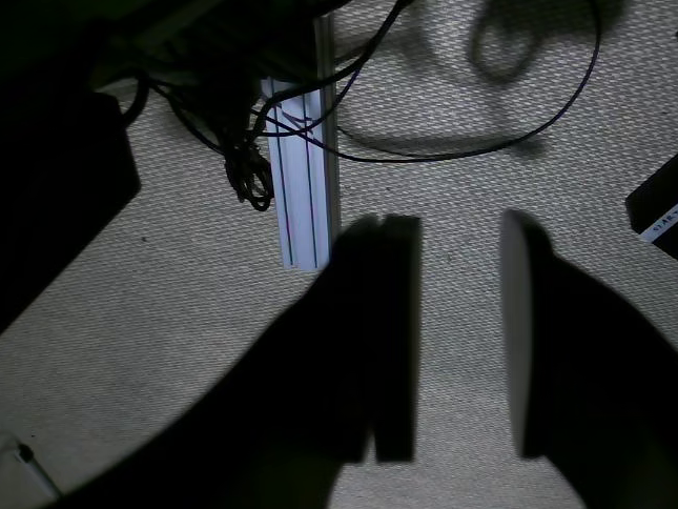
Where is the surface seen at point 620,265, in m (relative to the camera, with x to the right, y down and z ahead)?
(0.377, 0.014, 0.720)

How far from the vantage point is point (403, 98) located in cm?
67.8

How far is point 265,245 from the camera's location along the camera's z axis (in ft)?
2.770

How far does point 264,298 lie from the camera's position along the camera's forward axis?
2.953 feet

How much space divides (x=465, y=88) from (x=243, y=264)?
16.11 inches

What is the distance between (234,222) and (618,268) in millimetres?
527

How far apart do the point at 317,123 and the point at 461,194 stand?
195mm

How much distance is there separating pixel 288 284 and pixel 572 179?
429 millimetres

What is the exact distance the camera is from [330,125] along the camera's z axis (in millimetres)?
711

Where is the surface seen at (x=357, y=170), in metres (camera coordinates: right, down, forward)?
(0.027, -0.105, 0.740)

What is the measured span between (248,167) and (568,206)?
0.398m

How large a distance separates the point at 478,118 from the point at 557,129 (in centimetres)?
9.4

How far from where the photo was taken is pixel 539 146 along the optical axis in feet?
2.176

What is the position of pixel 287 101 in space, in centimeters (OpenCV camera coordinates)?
(-5.4, -17.4, 68.6)

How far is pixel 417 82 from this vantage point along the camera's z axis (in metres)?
0.663

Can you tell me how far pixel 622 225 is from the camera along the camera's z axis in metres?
0.689

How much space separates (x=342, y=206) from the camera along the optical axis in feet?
2.535

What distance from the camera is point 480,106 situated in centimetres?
65.7
